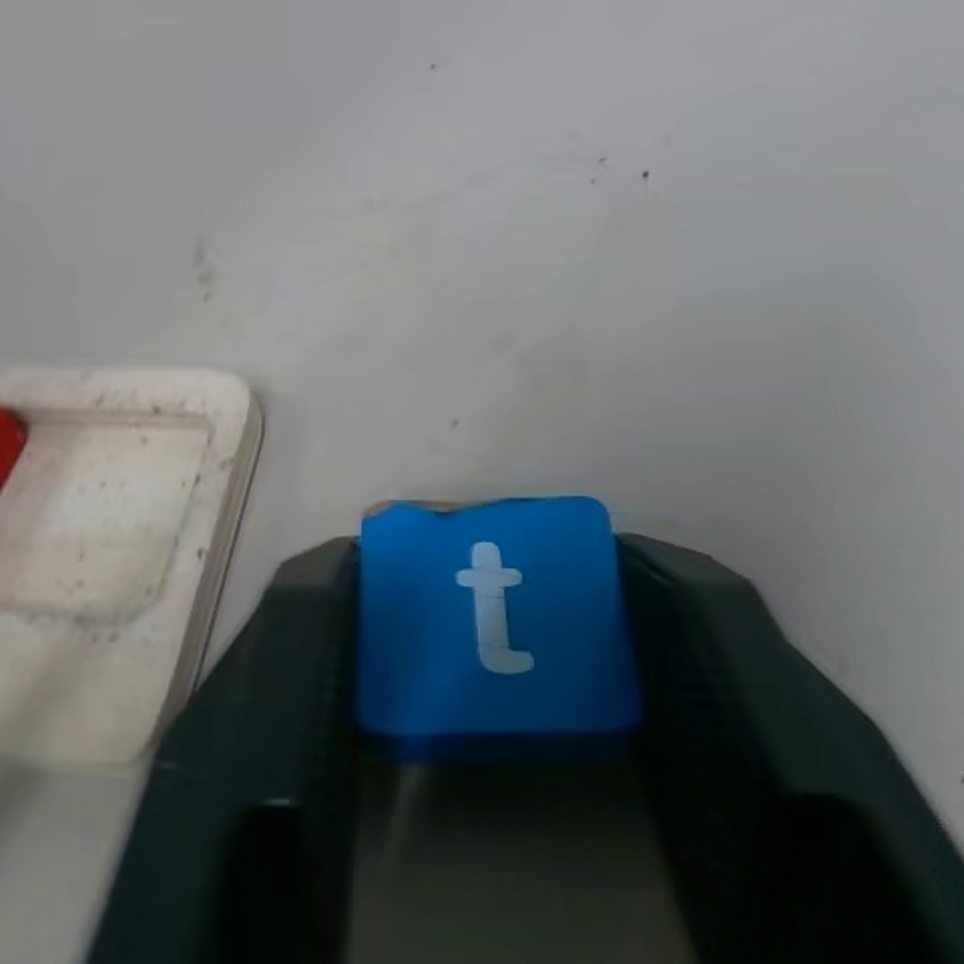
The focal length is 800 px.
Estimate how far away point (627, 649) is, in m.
0.09
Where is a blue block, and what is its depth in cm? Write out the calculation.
Pixel: (495, 637)
Edge pixels: (500, 503), (500, 758)
Apparent size = 758 - 503 = 255 px
Actual size ≈ 2.9 cm
Distance from the camera = focal length · actual size / apparent size = 800 · 2.9 / 255 = 9.1 cm
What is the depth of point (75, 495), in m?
0.12
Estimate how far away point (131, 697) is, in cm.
9.4
